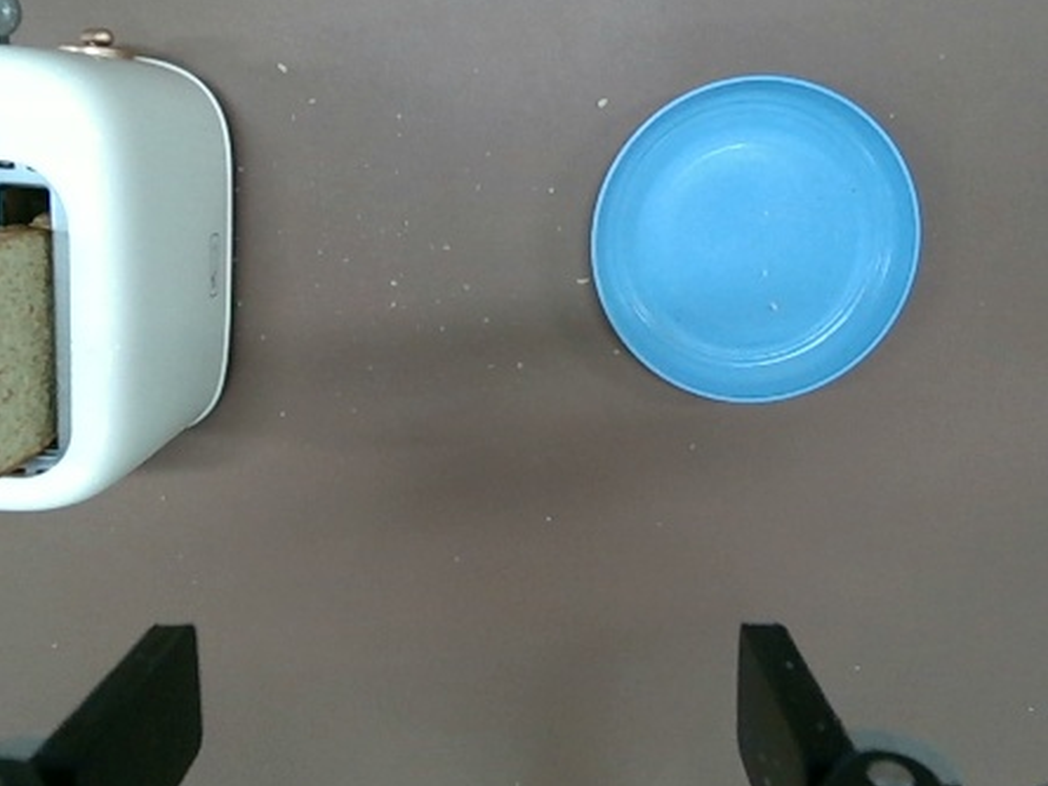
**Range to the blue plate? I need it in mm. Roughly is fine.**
It's about 567 millimeters away.

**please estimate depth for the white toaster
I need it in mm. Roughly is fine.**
The depth is 434 millimeters.

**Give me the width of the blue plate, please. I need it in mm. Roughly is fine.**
roughly 200 millimeters

